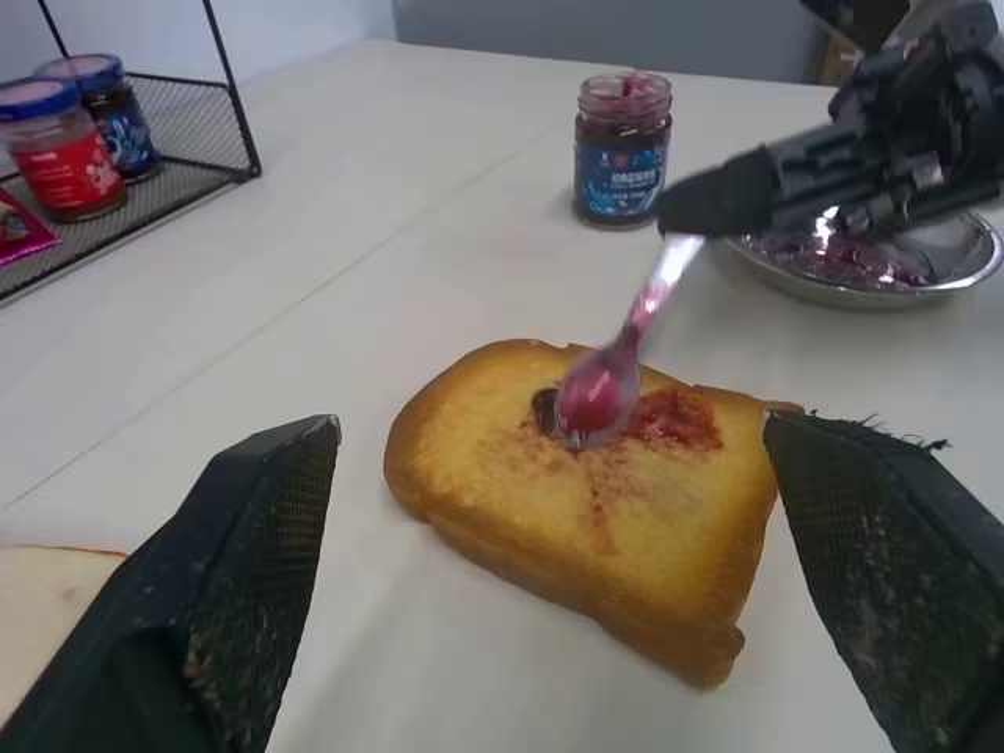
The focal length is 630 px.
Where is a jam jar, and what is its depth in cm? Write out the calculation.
Location: (625, 121)
Edges: (620, 227), (624, 73)
Span in the image = sqrt((624 - 620)^2 + (227 - 73)^2) = 154 px
True span ≈ 8.8 cm
Depth = focal length * true span / span in the image = 630 * 8.8 / 154 = 36.0 cm
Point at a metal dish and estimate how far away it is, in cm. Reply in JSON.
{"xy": [953, 254], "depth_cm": 31.3}
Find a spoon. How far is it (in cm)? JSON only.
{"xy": [601, 388], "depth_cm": 21.8}
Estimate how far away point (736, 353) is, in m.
0.29
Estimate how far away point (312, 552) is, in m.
0.09
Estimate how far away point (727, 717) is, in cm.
17.2
